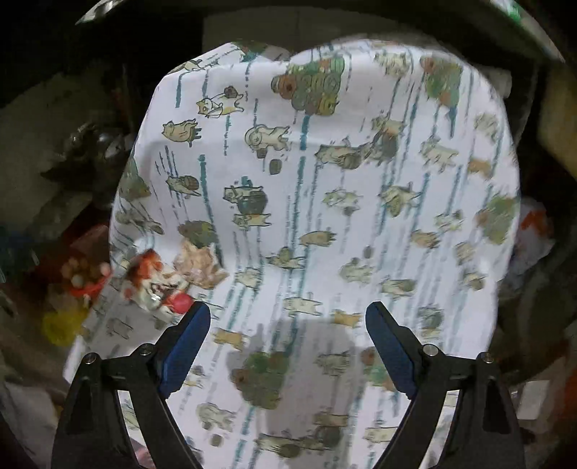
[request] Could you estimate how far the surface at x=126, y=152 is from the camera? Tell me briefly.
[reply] About 39 centimeters.
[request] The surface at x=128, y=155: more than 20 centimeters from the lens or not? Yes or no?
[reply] yes
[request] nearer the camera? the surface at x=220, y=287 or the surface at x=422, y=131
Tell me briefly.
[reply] Going with the surface at x=422, y=131.
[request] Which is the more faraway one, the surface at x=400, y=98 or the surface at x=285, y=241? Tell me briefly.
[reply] The surface at x=285, y=241 sits farther back.
